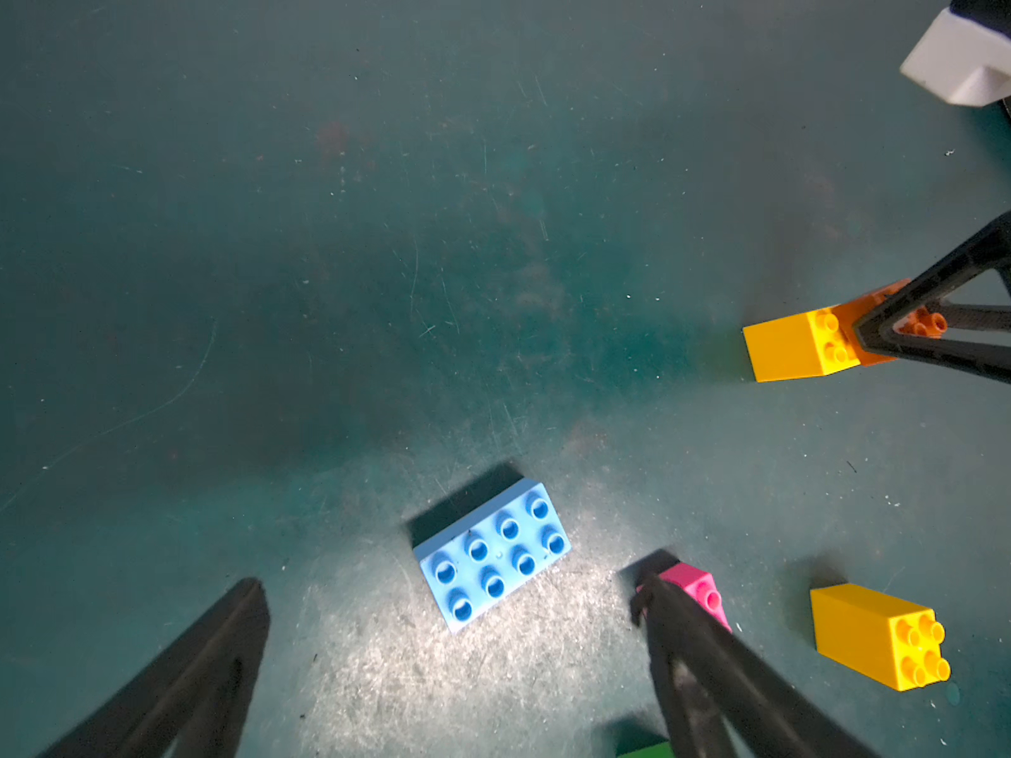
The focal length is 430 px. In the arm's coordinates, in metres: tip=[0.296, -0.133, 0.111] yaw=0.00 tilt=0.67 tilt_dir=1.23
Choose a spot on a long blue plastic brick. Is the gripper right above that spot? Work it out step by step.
Long blue plastic brick: pixel (508, 541)
Spot straight below the gripper: (399, 526)
Error right in the picture ≈ 0.043 m
Error up in the picture ≈ -0.004 m
Picture right, in the arm's axes = (cos(yaw), sin(yaw)) = (cos(0.00), sin(0.00)) = (1.000, 0.000)
Picture up, in the arm's axes = (-sin(yaw), cos(yaw)) = (0.000, 1.000)
Move = error right · picture right + error up · picture up = 0.043 · (1.000, 0.000) + (-0.004) · (0.000, 1.000) = (0.043, -0.004) m
Target = tip + move = (0.296, -0.133) + (0.043, -0.004) = (0.339, -0.137) m
Distance to move = √(0.043² + (-0.004)²) = 0.043 m
Lined up (within 0.02 m)? 0.043 ≥ 0.02, so no
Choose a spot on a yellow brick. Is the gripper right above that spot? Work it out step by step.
Yellow brick: pixel (875, 633)
Spot straight below the gripper: (399, 526)
Error right in the picture ≈ 0.234 m
Error up in the picture ≈ -0.055 m
Picture right, in the arm's axes = (cos(yaw), sin(yaw)) = (cos(0.00), sin(0.00)) = (1.000, 0.000)
Picture up, in the arm's axes = (-sin(yaw), cos(yaw)) = (0.000, 1.000)
Move = error right · picture right + error up · picture up = 0.234 · (1.000, 0.000) + (-0.055) · (0.000, 1.000) = (0.234, -0.055) m
Target = tip + move = (0.296, -0.133) + (0.234, -0.055) = (0.530, -0.188) m
Distance to move = √(0.234² + (-0.055)²) = 0.240 m
Lined up (within 0.02 m)? 0.240 ≥ 0.02, so no
